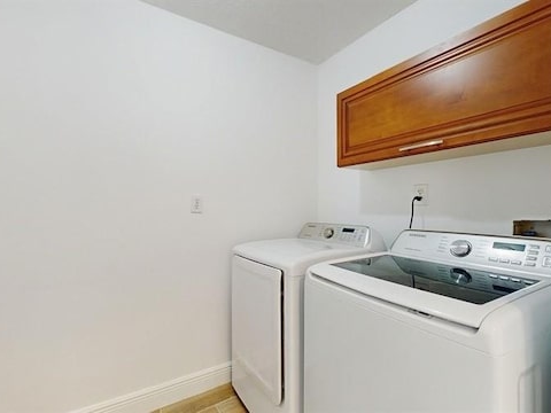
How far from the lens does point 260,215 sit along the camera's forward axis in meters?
1.92

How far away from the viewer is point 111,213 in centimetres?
142

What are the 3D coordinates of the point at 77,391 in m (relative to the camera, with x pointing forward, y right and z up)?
(1.33, -0.98, -0.92)

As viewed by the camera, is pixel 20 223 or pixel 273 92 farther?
pixel 273 92

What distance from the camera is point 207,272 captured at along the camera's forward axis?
170 centimetres

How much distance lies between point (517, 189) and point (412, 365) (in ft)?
3.36

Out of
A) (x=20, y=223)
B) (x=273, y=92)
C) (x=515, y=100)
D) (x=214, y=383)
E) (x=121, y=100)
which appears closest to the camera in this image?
(x=515, y=100)

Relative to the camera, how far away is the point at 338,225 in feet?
5.69

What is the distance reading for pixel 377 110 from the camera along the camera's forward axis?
1437 millimetres

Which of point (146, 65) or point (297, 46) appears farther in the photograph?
point (297, 46)

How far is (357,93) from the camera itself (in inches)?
60.2

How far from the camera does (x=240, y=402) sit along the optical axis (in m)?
1.61

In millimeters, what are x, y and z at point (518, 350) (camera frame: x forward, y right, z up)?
(627, 527, -315)

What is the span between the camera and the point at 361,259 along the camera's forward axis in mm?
1284

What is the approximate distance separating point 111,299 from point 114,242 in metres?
0.30

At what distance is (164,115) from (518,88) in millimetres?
1589

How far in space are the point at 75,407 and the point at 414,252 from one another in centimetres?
183

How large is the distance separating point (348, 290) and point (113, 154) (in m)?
1.32

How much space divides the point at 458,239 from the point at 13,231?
198 centimetres

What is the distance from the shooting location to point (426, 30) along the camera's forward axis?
1553 mm

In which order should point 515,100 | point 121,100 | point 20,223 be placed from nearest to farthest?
point 515,100 → point 20,223 → point 121,100

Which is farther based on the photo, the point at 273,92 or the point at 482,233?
the point at 273,92

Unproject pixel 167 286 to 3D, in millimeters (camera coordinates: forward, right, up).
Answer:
(1569, -630, -461)
